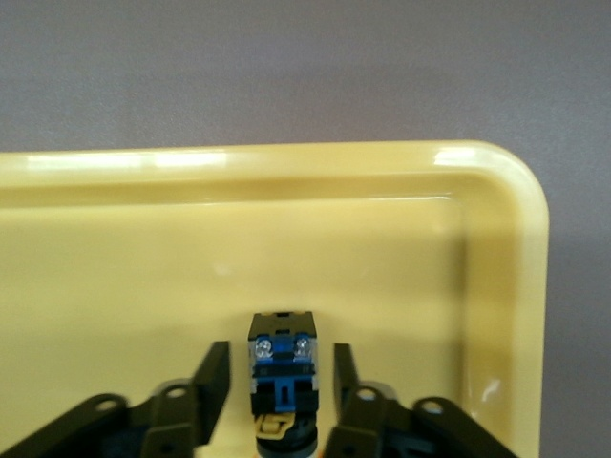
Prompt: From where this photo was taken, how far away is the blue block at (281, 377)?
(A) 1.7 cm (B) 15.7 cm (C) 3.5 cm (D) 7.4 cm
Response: B

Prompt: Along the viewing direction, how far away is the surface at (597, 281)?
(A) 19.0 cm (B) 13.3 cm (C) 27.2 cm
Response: A

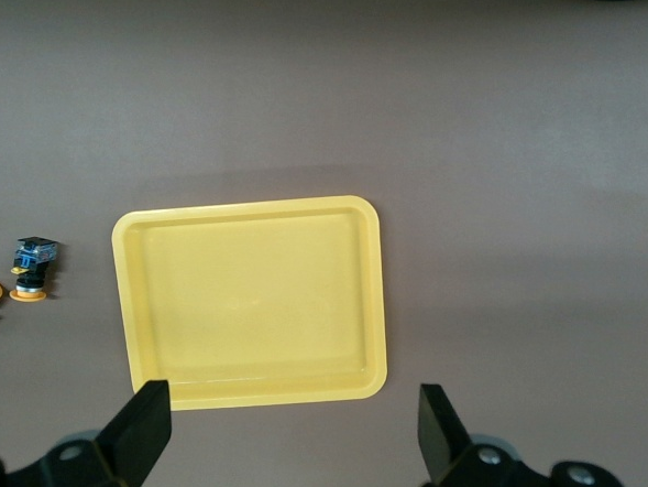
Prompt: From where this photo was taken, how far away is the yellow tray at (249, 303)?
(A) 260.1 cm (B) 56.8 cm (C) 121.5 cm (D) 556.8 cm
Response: B

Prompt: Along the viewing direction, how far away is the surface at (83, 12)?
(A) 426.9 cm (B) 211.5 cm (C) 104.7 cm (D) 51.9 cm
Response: D

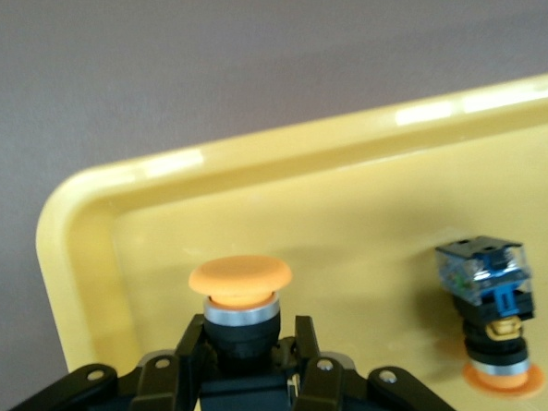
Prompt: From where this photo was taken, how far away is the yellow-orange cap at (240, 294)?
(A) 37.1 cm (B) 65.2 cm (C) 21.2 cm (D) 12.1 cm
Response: D

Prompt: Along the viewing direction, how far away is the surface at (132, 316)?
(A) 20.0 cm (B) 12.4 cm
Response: A

